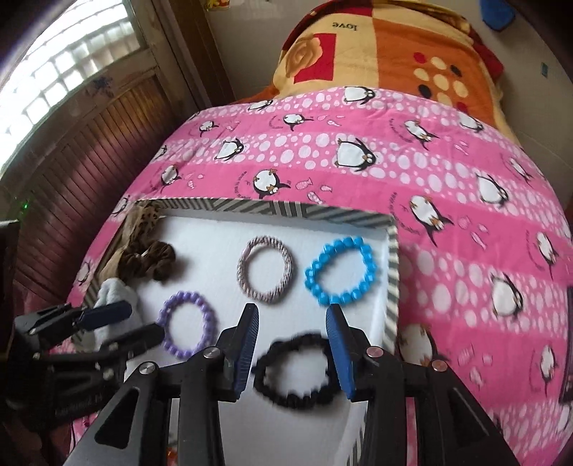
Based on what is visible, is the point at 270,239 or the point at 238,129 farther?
the point at 238,129

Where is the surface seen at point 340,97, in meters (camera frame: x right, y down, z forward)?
(0.084, -0.257, 0.288)

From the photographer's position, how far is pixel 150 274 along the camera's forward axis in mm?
209

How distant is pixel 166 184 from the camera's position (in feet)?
1.07

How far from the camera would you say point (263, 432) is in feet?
0.43

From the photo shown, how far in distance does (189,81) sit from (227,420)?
812 mm

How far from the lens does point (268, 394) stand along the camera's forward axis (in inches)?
5.44

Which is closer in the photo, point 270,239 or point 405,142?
point 270,239

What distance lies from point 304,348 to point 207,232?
0.540 feet

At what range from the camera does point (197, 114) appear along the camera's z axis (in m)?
0.42

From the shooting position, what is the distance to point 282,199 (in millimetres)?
247

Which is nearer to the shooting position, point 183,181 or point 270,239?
point 270,239

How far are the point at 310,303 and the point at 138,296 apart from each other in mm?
201

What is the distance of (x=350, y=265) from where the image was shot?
0.620 ft

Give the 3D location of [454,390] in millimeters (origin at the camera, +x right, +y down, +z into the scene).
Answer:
(59, 48, 50)

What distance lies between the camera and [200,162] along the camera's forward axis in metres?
0.33

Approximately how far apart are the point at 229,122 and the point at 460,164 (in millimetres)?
405
